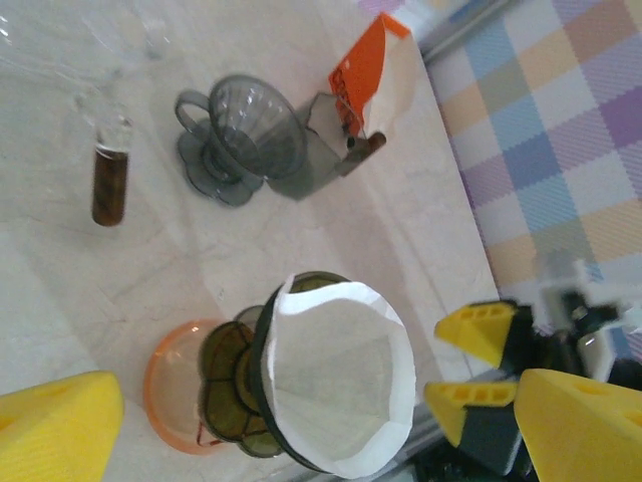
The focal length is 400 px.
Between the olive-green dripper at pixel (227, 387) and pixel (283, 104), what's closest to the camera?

olive-green dripper at pixel (227, 387)

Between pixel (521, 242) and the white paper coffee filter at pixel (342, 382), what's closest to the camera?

white paper coffee filter at pixel (342, 382)

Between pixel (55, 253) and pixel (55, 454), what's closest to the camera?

pixel (55, 454)

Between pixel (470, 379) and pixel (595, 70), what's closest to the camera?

pixel (470, 379)

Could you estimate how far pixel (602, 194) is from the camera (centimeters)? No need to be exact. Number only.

68

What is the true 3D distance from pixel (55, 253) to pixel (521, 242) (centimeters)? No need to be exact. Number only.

78

